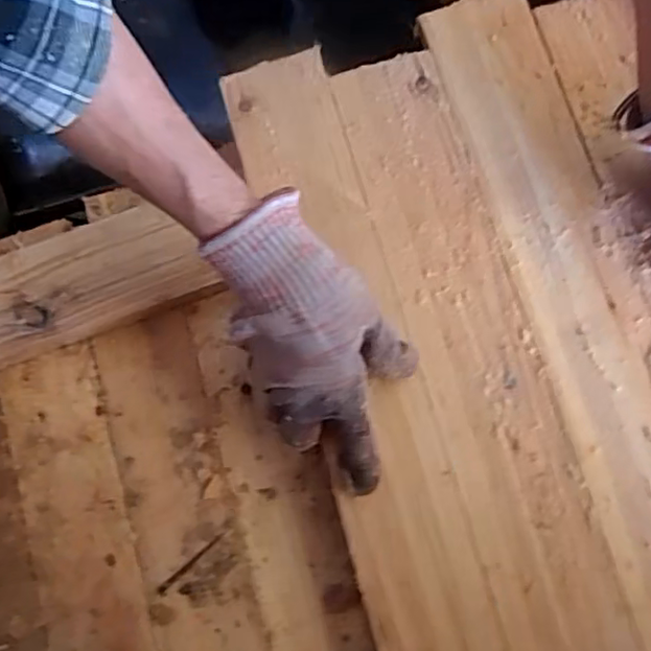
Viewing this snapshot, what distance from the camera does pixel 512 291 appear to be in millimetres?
395

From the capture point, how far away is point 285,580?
1.333 ft

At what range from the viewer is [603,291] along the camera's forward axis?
388 millimetres

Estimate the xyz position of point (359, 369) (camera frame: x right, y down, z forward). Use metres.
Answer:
(0.020, 0.025, 0.349)

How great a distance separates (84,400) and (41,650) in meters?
0.17

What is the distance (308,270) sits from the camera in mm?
333

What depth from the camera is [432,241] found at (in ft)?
1.34

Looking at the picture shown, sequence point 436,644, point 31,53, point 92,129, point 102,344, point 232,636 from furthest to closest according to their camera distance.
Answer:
point 102,344, point 232,636, point 436,644, point 92,129, point 31,53

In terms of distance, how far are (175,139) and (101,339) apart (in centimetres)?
19.5

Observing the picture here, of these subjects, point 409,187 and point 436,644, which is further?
point 409,187

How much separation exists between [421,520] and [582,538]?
95 mm

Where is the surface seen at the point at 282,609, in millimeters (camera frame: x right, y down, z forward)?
(-28, 189, 402)

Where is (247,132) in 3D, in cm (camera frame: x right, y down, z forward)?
(-5.2, -13.0, 44.0)

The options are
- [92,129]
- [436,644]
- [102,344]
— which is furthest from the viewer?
[102,344]

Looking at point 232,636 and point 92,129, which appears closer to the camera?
point 92,129

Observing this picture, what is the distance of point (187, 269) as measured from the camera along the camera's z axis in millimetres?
440

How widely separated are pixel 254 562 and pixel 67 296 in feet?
0.74

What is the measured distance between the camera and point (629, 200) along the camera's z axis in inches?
15.72

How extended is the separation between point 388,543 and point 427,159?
249 mm

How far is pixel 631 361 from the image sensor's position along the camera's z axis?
0.37 metres

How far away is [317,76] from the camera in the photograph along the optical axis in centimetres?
44.5

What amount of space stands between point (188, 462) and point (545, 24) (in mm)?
385

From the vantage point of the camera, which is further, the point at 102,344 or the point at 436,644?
the point at 102,344
